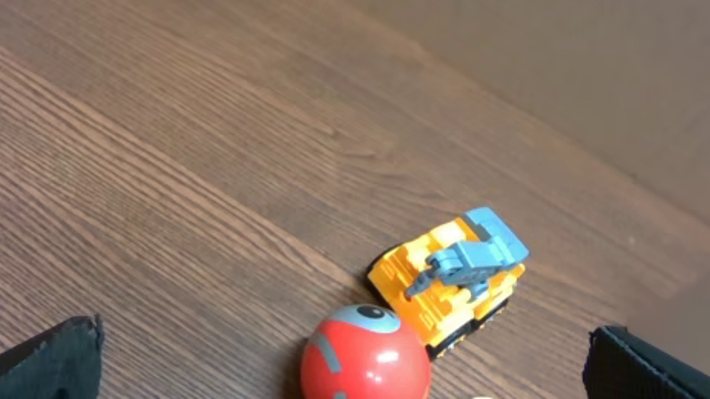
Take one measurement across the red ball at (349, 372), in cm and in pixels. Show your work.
True size: about 5.6 cm
Edge pixels: (301, 372), (430, 372)
Size in pixels = 430 - 301 = 129 px
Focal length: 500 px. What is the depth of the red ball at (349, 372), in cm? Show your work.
Distance = focal length * true size / size in pixels = 500 * 5.6 / 129 = 21.7 cm
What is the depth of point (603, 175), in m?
0.56
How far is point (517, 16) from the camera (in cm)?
54.3
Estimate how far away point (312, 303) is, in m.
0.28
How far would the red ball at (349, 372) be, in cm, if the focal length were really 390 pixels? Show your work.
Distance = focal length * true size / size in pixels = 390 * 5.6 / 129 = 16.9 cm
